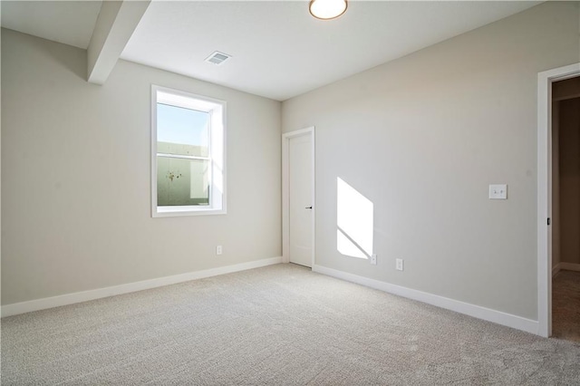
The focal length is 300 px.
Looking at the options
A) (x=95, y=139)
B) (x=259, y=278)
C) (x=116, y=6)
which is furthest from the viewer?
(x=259, y=278)

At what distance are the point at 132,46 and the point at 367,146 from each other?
293 centimetres

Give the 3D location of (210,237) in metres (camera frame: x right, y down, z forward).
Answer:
(-1.14, 0.65, 4.32)

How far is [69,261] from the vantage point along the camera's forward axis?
3.22 m

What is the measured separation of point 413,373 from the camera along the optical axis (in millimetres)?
1957

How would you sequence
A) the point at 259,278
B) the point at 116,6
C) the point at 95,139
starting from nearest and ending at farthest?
the point at 116,6 < the point at 95,139 < the point at 259,278

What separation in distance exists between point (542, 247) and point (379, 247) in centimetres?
158

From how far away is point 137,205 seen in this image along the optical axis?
12.1ft

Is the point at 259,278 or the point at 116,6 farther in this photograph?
the point at 259,278

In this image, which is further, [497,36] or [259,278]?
[259,278]

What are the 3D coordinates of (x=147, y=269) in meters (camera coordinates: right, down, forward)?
(-1.78, 0.95, 3.74)

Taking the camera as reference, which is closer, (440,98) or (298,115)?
(440,98)

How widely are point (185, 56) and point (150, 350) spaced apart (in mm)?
3012

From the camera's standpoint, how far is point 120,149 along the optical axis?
11.7 ft

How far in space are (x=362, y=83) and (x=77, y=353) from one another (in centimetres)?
400

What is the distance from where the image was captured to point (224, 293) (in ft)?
11.7

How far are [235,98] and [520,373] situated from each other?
441 centimetres

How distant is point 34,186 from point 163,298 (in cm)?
174

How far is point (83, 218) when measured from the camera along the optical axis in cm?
330

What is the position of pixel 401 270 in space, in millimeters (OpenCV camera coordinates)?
(1290, 901, 3488)

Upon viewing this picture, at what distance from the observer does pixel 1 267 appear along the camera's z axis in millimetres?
2857

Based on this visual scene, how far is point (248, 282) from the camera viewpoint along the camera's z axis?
13.1ft

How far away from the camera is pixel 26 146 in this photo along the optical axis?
117 inches
